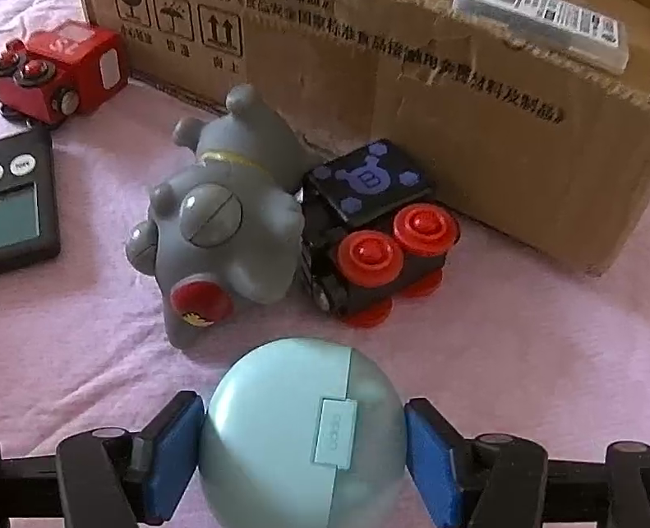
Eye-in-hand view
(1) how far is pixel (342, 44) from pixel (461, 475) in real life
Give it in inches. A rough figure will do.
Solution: 6in
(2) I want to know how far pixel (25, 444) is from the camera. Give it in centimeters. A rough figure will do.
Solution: 16cm
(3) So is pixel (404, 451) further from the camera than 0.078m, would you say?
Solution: yes
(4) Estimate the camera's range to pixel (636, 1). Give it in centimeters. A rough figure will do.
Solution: 33cm
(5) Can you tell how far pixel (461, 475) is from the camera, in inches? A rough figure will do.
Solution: 4in
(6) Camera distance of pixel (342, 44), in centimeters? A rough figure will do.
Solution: 19cm
